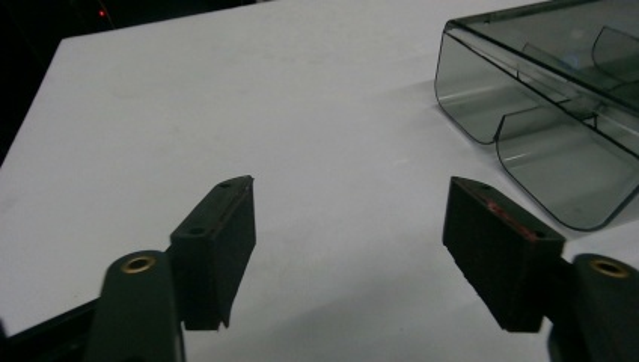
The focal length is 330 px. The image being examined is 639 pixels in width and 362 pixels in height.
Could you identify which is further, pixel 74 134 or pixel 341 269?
pixel 74 134

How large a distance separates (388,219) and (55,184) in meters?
0.19

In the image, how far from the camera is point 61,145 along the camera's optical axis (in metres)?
0.22

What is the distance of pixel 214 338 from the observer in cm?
12.2

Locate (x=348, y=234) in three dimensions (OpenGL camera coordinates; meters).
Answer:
(0.013, -0.024, -0.150)

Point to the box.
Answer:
(543, 106)

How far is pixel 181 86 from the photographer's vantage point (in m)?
0.27

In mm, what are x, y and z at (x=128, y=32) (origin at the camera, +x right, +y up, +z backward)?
(-220, 172, -374)

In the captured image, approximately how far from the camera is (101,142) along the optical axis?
22.0 centimetres

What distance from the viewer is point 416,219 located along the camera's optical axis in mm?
154

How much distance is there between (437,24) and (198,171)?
0.27m

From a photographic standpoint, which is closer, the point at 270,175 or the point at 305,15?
the point at 270,175

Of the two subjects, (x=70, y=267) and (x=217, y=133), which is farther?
(x=217, y=133)

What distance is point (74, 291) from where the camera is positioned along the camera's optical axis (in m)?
0.14

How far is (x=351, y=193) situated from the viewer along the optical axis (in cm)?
16.9

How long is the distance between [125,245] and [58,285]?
0.098 feet

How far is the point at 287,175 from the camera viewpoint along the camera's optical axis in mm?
182

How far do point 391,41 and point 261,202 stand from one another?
0.707ft
